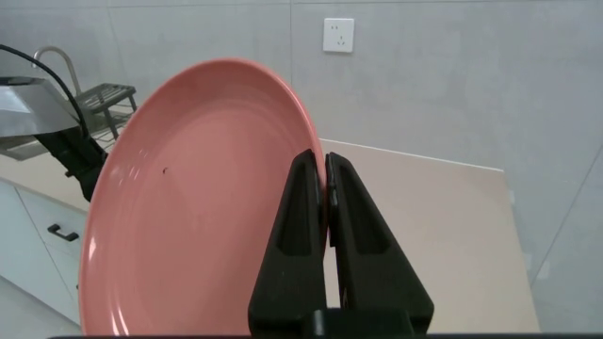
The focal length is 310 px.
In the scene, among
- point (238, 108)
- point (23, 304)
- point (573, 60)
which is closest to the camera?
point (238, 108)

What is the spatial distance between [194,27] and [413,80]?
0.727 meters

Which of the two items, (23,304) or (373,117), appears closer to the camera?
(373,117)

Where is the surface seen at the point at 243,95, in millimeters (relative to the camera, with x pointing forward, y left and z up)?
(162, 29, 40)

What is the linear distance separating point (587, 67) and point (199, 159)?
33.34 inches

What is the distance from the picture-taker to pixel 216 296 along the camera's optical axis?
0.150 m

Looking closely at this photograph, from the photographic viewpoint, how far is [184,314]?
6.13 inches

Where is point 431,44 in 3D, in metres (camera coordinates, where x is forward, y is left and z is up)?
(0.752, -0.325, 0.312)

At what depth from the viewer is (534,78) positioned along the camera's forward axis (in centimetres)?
69.6

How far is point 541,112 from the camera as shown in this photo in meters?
0.720

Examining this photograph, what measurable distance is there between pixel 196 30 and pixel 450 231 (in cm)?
96.8

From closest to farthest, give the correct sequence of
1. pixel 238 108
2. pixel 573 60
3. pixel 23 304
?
pixel 238 108
pixel 573 60
pixel 23 304

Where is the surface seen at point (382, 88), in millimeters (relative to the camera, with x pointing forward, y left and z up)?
(850, -230, 231)

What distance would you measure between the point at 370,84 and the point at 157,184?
30.43 inches

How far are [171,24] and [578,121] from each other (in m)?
1.206

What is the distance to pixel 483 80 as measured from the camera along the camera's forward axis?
2.426 ft

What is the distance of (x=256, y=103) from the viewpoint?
6.21 inches

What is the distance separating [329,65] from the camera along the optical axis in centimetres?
88.4

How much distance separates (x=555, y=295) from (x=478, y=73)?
73.0 cm

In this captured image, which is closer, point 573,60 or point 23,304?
point 573,60

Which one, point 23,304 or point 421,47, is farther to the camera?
point 23,304

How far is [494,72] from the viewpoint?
72.2 centimetres

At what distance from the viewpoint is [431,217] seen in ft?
2.031
